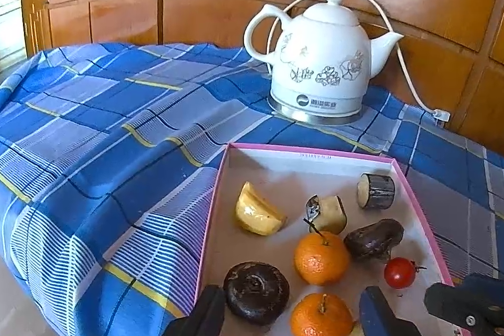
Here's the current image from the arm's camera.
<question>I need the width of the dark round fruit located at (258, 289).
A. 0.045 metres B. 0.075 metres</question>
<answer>A</answer>
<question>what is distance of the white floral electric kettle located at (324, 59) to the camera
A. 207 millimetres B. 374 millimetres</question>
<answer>B</answer>
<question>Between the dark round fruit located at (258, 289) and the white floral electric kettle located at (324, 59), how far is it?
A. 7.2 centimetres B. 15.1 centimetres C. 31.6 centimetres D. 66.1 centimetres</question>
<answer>C</answer>
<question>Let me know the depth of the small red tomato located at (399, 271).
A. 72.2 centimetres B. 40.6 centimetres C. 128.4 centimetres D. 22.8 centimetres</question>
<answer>D</answer>
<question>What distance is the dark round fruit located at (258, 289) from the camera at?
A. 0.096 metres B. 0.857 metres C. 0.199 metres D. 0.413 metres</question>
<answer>C</answer>
